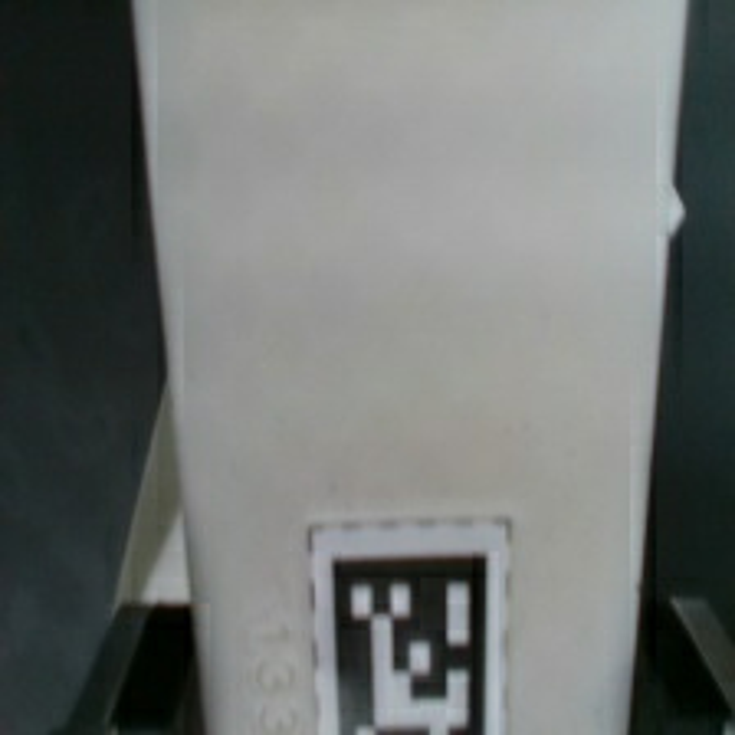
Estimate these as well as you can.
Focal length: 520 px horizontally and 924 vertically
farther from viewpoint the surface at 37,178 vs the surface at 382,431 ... The surface at 37,178.
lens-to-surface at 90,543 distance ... 24.8 centimeters.
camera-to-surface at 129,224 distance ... 21.9 centimeters.
